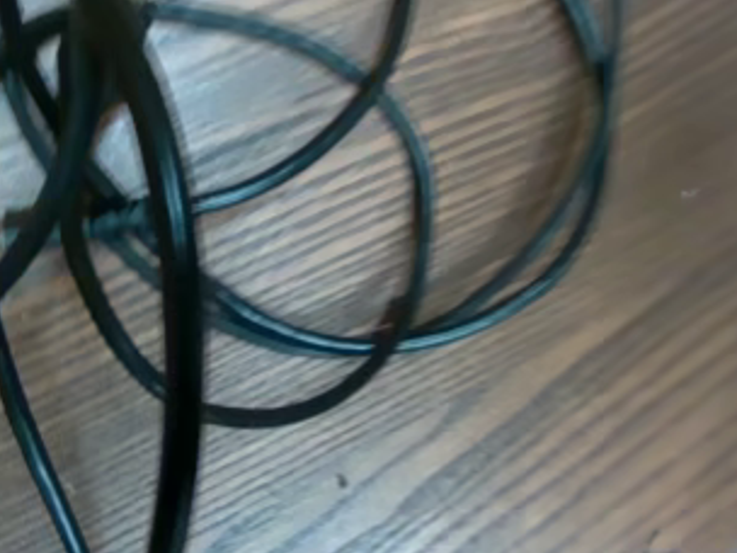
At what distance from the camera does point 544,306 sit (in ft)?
0.767

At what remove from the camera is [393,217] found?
21.7cm

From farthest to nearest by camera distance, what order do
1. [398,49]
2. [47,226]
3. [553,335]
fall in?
[553,335] > [398,49] > [47,226]

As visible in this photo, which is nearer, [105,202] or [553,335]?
[105,202]

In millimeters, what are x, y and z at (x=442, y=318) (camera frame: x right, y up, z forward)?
(20, -12, 223)

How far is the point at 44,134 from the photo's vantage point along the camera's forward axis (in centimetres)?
18.6

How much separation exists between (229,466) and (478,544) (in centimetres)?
7.9

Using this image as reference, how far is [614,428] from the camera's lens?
0.244 meters

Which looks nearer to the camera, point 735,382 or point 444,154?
point 444,154

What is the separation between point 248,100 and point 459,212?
0.065 metres

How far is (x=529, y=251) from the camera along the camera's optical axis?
0.758 ft

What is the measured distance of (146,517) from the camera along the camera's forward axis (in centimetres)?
19.8

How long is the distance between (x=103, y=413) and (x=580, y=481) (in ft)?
0.466

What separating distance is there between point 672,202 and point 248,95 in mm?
131

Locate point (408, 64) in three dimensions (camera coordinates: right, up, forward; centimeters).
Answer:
(1.0, 5.6, 21.6)

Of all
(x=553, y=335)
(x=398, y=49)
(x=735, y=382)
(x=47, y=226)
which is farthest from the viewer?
(x=735, y=382)

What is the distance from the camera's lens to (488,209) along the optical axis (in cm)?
22.6

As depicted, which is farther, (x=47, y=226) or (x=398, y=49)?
(x=398, y=49)

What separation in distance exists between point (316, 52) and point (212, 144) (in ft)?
0.120

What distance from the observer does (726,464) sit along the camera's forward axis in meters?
0.258

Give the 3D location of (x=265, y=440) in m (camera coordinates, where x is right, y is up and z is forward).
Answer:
(-0.028, -0.044, 0.208)

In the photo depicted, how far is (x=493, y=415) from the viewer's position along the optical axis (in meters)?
0.230

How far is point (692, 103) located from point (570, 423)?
0.333ft
